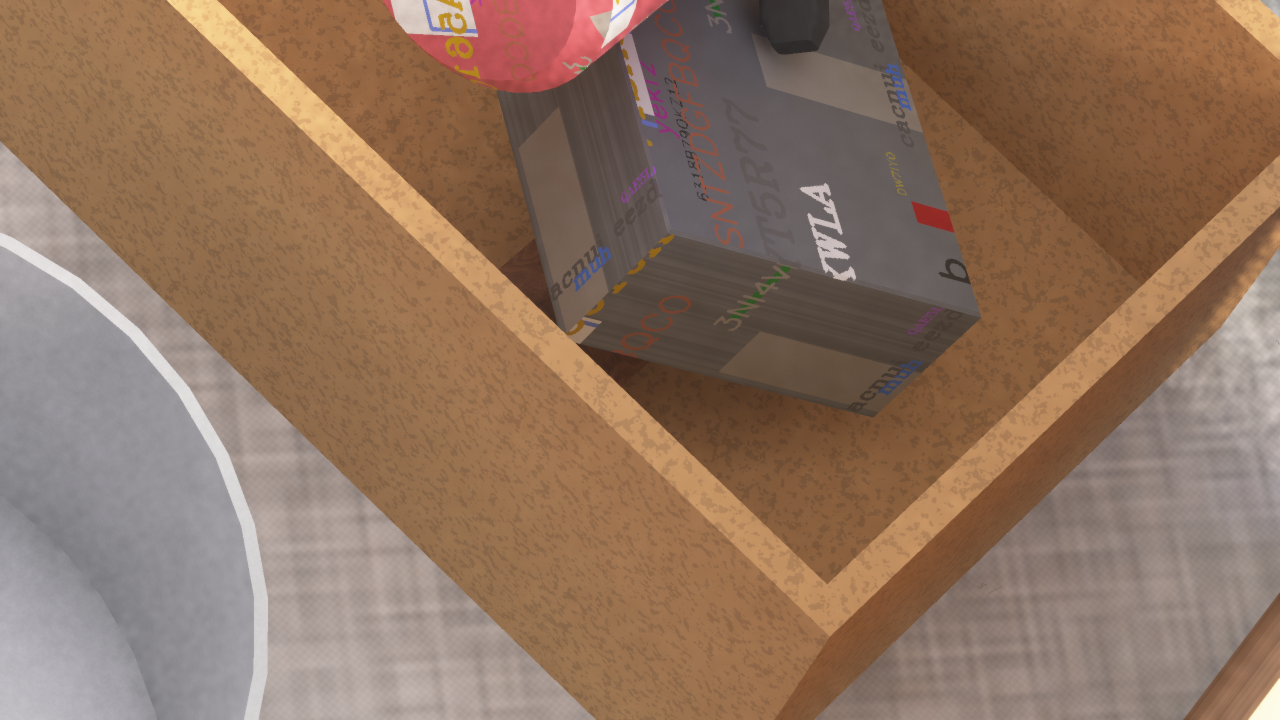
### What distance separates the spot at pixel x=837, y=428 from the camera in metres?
1.35 m

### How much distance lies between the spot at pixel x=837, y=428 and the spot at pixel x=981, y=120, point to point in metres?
0.10 m

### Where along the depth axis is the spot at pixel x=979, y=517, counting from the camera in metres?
1.26 m

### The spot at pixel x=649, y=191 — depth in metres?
1.26 m

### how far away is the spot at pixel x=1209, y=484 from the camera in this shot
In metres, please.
1.37 m

